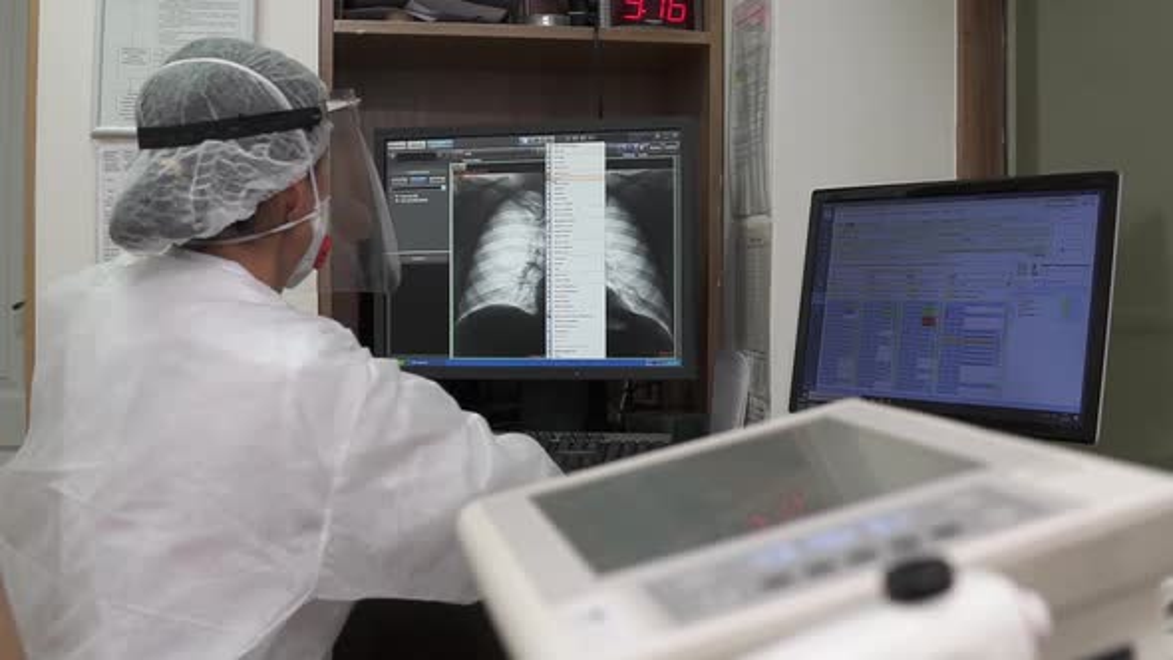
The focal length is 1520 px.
### From this photo, how wide is the computer monitor @ (961, 301)?
1.1 feet.

### Between the paper on wall @ (754, 309) and the white face mask @ (315, 243), which is further from where the shot was taken?
The paper on wall.

### In the actual world, the keyboard @ (597, 446) is how far from the paper on wall @ (754, 309)?
1.0 feet.

